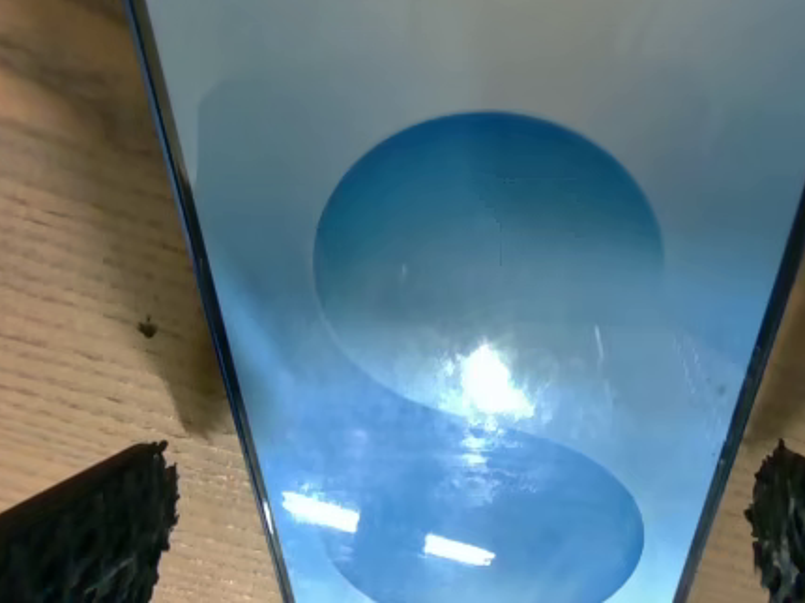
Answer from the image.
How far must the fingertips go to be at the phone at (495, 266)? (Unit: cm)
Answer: About 3.8cm.
